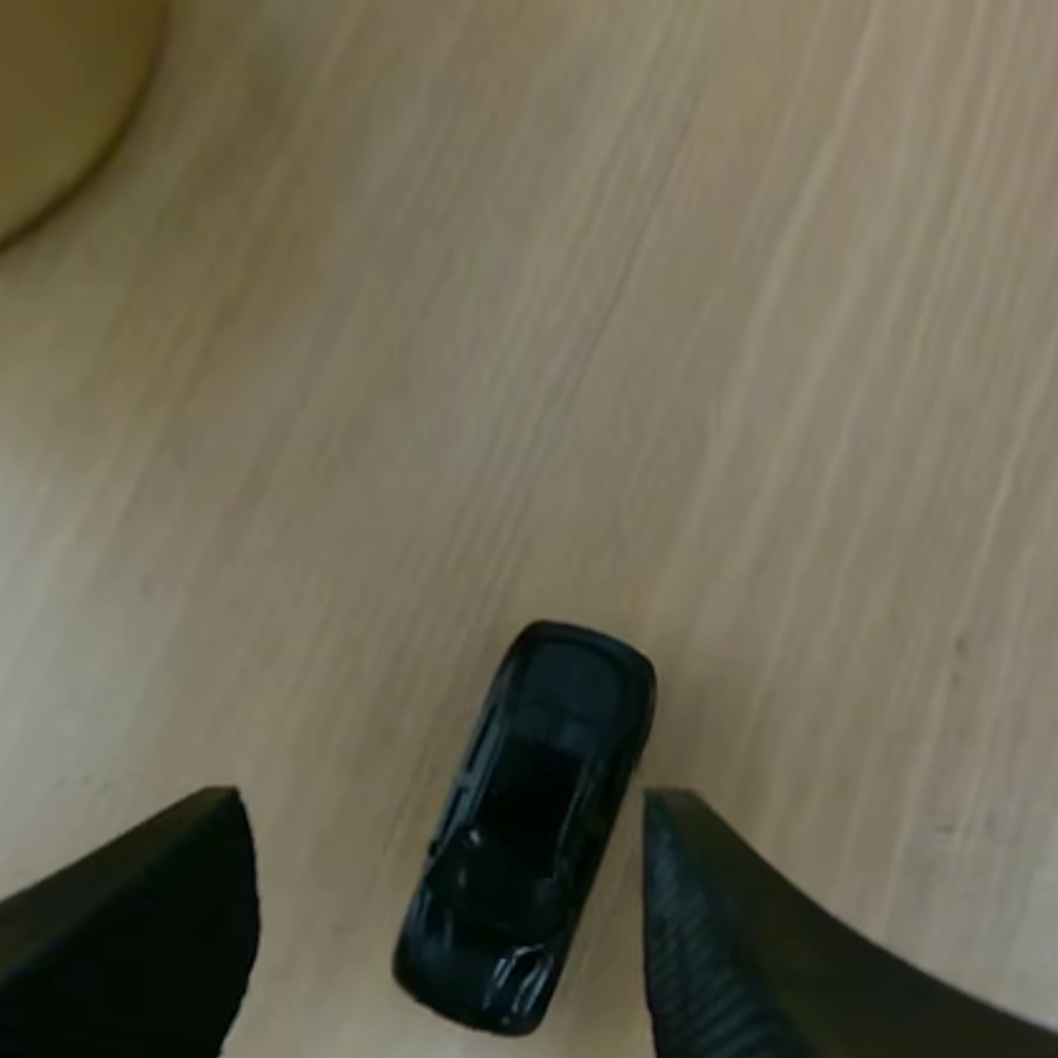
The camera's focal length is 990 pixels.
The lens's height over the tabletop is 0.18 metres.
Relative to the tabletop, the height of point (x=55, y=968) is 0.10 metres.
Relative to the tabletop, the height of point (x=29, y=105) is 0.03 metres.
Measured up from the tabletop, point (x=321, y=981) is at 0.00 metres.
